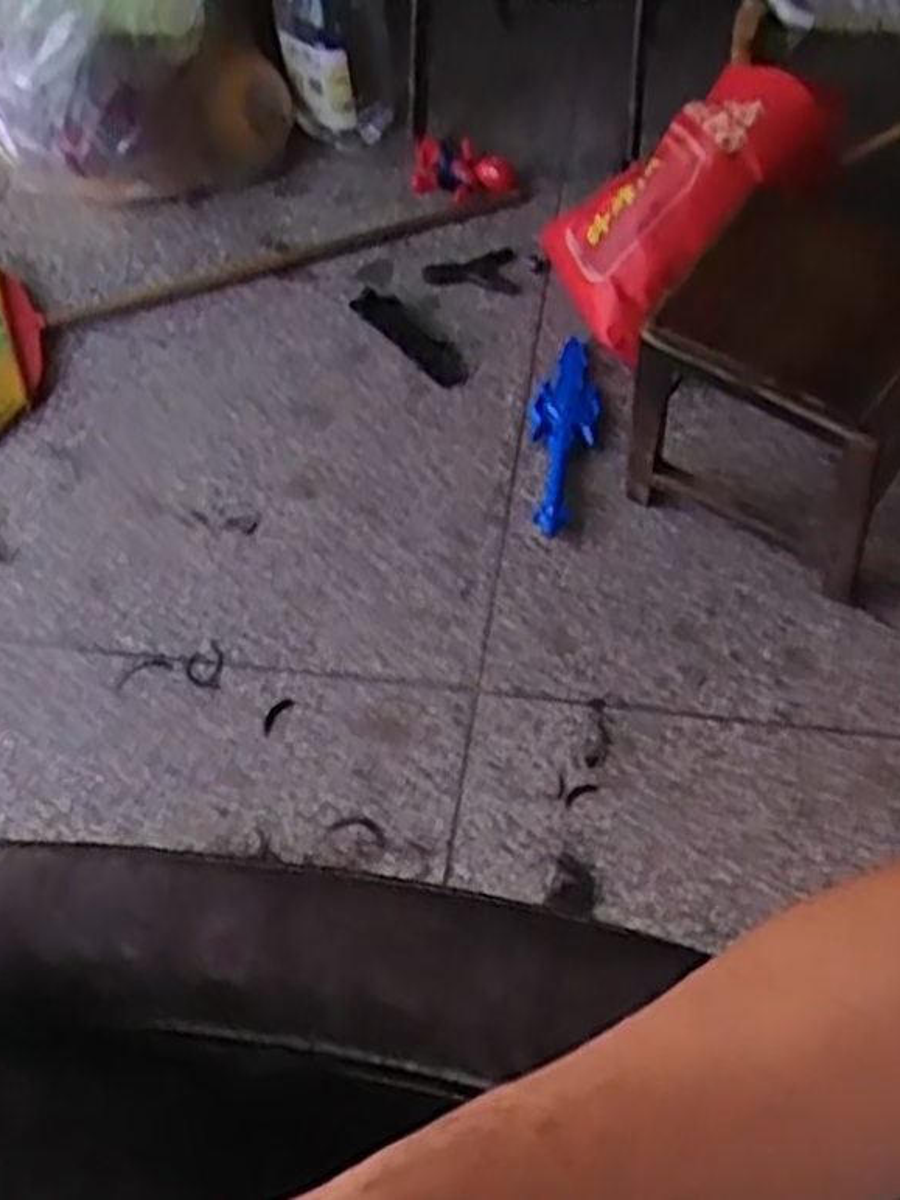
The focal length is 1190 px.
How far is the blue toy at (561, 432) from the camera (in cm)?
162.8
